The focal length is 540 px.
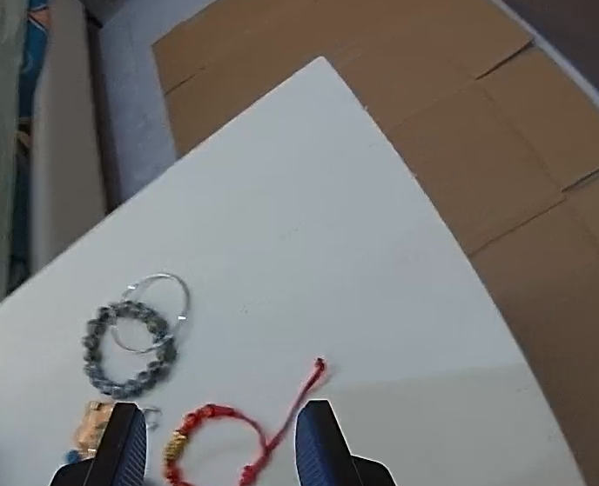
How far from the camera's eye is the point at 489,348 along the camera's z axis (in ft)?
0.650

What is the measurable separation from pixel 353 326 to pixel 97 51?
1466 millimetres

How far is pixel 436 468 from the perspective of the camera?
0.617ft

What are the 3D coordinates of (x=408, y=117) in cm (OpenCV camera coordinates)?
(17.6, -19.8, 82.5)

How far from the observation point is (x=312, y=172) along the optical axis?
27.8 cm

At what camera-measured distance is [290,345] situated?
0.243 meters

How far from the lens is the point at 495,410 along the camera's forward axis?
0.187 metres

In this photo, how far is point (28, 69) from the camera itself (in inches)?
36.42

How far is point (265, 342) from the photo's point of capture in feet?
0.820

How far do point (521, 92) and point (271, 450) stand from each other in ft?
2.317

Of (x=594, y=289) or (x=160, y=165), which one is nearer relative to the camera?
(x=594, y=289)

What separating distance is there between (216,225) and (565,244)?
0.508m

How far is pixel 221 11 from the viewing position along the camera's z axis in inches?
47.74

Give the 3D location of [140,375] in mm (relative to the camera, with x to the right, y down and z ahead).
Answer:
(-84, 70, 270)

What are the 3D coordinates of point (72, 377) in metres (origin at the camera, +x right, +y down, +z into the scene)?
(-0.138, 0.082, 0.301)

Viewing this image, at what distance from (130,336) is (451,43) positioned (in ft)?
2.519

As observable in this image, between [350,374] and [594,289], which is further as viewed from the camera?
[594,289]

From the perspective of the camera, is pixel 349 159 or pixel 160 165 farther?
pixel 160 165

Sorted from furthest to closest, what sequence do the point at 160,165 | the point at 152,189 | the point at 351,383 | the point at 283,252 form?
the point at 160,165 > the point at 152,189 > the point at 283,252 > the point at 351,383

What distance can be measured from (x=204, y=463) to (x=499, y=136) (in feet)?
2.150

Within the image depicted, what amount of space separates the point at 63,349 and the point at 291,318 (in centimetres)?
16.4

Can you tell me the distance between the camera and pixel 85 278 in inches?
13.10

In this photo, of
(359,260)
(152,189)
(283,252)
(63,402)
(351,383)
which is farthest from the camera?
(152,189)
